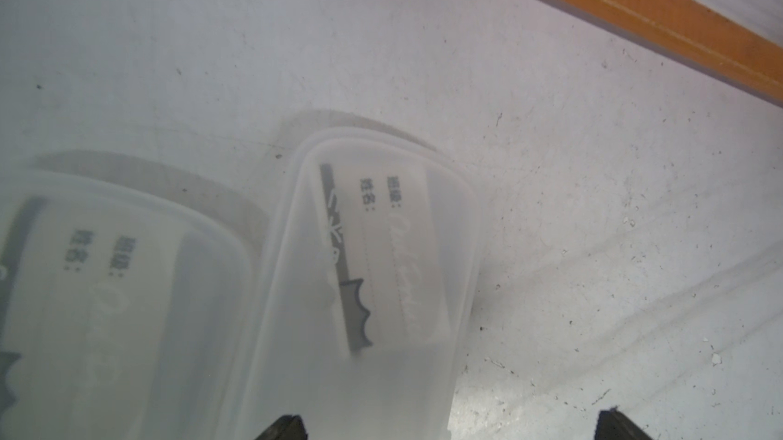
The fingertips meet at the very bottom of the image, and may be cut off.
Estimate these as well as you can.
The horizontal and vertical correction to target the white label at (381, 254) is 0.022 meters to the left and 0.032 meters up.
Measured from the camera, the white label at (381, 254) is 0.120 meters away.
